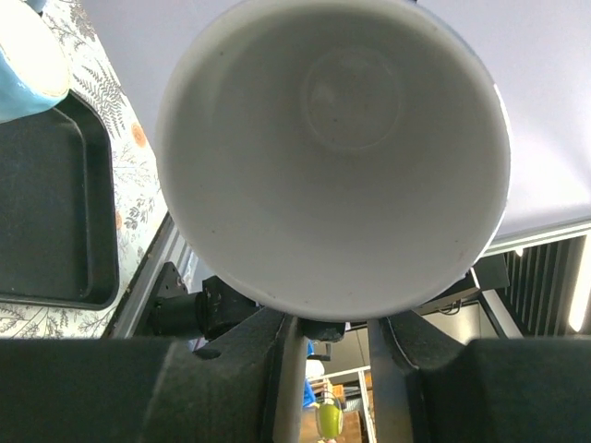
- Measuring the gap starting at the gripper and ending at the light blue mug @ (10, 68), which direction would the ruler point, from the camera's view, right or left?
- Left
- If a hook dragged the black tray @ (34, 246) horizontally until it reached the nearer side edge of the picture, would it move left or right?
- Left
